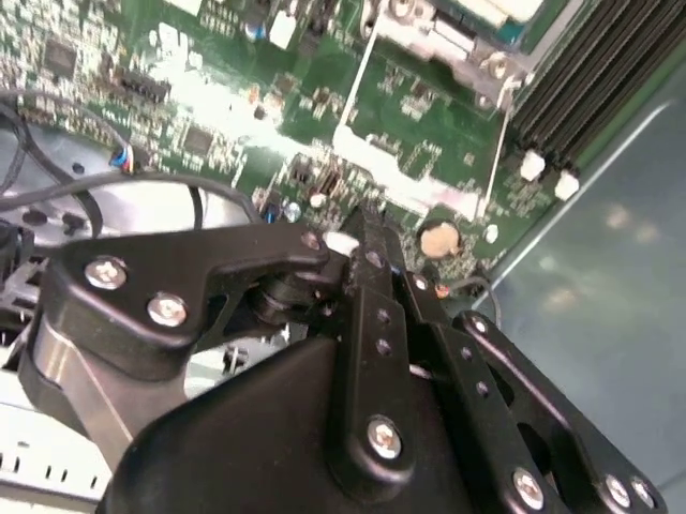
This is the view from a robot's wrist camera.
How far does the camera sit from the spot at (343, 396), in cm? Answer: 6.8
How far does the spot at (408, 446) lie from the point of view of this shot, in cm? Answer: 6.3
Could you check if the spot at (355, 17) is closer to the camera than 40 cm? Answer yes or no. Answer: Yes.
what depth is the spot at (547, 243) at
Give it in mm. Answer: 205
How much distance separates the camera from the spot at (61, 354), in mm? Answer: 68
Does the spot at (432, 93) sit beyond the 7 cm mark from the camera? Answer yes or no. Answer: Yes.
